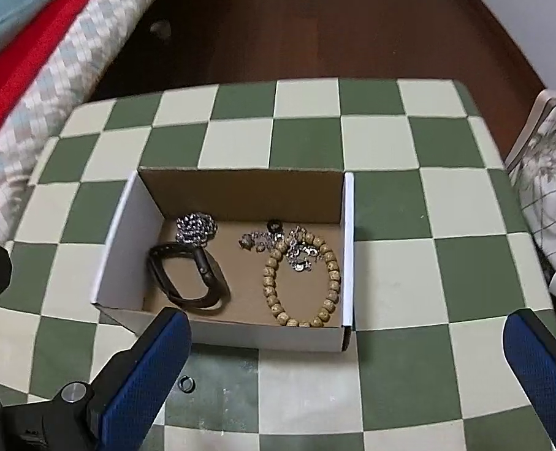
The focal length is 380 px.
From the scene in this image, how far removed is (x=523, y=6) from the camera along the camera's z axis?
3.115ft

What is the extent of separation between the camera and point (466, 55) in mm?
1152

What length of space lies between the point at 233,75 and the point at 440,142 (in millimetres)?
958

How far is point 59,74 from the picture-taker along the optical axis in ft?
1.74

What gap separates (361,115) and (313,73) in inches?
32.48

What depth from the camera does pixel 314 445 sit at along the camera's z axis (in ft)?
0.78

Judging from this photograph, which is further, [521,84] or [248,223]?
[521,84]

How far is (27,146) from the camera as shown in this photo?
1.494ft

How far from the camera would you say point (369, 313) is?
0.936ft

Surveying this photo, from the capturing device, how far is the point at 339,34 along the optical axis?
1261 millimetres

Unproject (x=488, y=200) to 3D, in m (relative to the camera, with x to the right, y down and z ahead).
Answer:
(0.203, -0.023, 0.325)

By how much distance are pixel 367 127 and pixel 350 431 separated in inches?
11.78

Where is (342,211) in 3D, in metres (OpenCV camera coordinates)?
(0.051, -0.011, 0.296)

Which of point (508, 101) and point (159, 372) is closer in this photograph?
point (159, 372)

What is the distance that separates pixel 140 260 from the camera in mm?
305

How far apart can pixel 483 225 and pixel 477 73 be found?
1066 mm

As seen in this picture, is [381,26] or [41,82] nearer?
[41,82]
